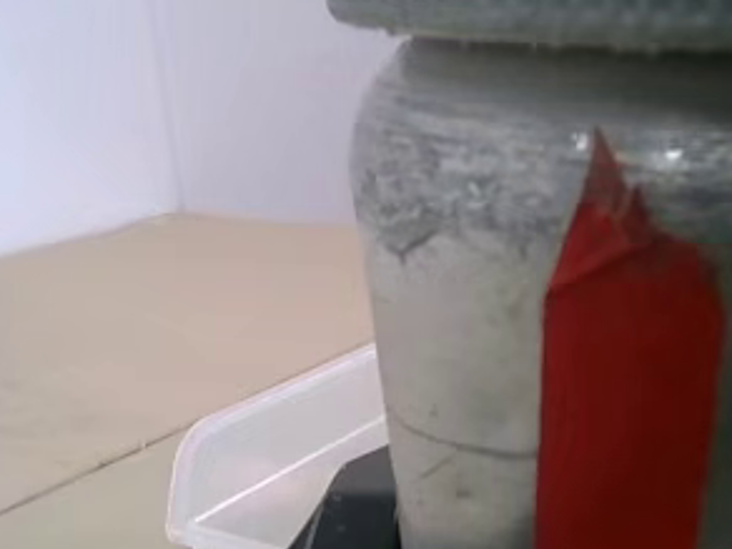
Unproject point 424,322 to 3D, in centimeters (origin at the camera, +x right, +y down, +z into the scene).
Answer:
(0.4, 0.3, 6.1)

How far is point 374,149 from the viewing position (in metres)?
0.064

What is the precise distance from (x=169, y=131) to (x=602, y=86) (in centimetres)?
83.9

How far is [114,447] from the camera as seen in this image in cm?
37.0

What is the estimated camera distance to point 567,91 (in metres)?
0.057

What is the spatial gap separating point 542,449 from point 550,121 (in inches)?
0.74

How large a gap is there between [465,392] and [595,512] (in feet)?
0.035

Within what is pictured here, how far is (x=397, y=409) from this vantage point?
6.5 cm

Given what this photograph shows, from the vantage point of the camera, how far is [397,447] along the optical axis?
0.066m

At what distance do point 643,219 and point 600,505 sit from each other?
0.017 metres

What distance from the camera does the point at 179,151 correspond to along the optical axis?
87.7 centimetres

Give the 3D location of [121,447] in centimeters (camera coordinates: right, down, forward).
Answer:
(-8.7, 6.3, 36.9)

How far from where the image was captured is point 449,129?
60 mm

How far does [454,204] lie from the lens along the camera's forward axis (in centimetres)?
5.9

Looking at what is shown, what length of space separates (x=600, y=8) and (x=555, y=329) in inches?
0.69

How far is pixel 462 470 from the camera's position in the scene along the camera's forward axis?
0.060 meters

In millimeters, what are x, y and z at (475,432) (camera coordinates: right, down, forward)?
(7, 10, 59)
